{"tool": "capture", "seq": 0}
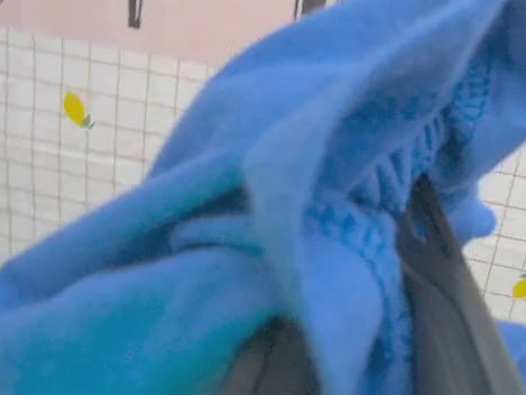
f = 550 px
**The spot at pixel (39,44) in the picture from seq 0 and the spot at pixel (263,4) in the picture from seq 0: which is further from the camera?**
spot at pixel (39,44) in the picture from seq 0

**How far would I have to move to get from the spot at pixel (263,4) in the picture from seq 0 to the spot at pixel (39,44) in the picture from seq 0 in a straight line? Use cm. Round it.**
38

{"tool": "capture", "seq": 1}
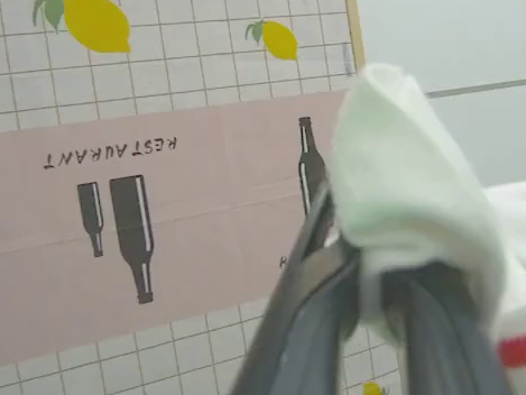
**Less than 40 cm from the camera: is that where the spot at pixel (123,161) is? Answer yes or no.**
No.

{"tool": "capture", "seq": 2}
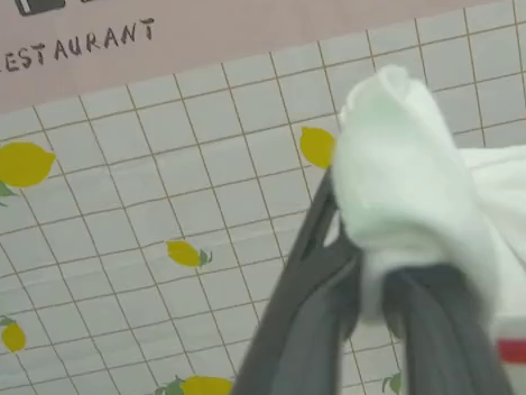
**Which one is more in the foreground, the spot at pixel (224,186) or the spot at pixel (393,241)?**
spot at pixel (393,241)

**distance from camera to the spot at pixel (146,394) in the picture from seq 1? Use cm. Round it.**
60

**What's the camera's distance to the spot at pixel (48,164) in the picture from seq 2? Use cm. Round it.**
61

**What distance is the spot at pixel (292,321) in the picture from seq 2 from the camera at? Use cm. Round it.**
7

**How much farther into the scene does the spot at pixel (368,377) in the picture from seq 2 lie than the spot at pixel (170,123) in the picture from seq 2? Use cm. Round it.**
12

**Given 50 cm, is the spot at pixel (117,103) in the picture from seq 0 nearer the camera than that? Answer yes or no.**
No.

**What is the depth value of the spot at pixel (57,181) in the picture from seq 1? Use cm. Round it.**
56

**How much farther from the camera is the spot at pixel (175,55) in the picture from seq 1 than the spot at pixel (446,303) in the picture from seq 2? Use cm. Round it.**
50

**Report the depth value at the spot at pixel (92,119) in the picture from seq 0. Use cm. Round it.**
94

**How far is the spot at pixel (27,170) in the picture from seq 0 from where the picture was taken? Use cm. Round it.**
101

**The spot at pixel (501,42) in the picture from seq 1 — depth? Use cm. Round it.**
61

